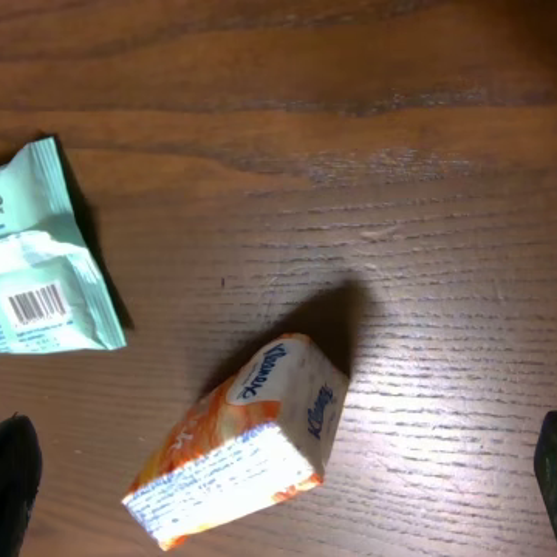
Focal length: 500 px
What's the sideways correction so the jaws line up with the orange pocket tissue pack? Answer in cm.
1.1 left
Relative to my gripper, is the barcode at (37,304) on the left or the right?
left
Robot, how far forward along the approach axis is the barcode at (37,304) from your fingertips? Answer in cm. Number only.
10.6
Distance from the jaw tips to the orange pocket tissue pack along the approach axis? Answer in cm. Number only.
3.6
